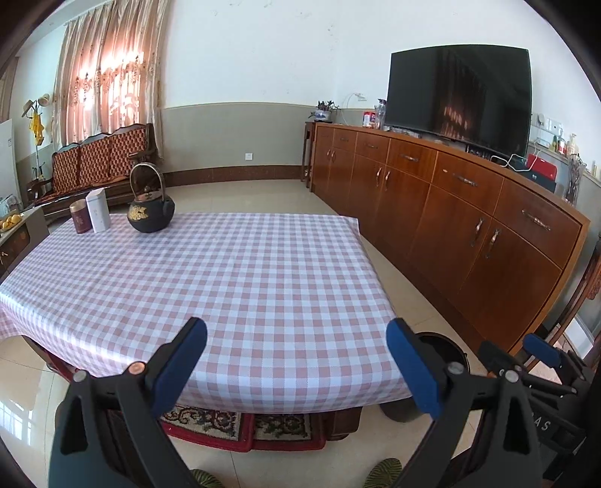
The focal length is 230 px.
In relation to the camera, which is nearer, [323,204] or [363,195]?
[363,195]

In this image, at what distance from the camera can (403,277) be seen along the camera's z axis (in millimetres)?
1228

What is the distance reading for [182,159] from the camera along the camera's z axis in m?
2.353

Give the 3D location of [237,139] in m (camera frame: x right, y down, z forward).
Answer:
(-0.659, -1.375, 2.418)

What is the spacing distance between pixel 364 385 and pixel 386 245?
1229mm

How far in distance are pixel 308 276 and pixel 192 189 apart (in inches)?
94.53

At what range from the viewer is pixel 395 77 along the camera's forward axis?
1.255 meters

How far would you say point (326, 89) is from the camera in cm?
229.8

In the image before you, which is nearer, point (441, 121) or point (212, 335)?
point (212, 335)

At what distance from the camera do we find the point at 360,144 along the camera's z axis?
4.786 ft

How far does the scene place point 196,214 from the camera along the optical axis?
2.207 ft

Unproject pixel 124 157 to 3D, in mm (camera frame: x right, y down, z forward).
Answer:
(-1899, -1102, 1886)

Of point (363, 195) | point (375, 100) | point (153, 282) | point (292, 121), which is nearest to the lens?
point (153, 282)

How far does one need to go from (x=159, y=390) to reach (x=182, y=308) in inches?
12.58

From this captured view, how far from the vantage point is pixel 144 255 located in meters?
0.466

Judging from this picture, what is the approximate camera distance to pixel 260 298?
380mm

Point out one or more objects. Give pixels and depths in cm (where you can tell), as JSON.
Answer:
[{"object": "black teapot", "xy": [151, 214], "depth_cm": 51.8}, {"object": "bin", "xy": [443, 349], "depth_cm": 56.5}, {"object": "dark red tin", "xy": [80, 217]}, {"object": "checked tablecloth", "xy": [240, 278], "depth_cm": 42.5}, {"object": "white box", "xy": [98, 210], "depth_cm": 51.5}]

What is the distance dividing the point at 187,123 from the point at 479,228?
2.831m
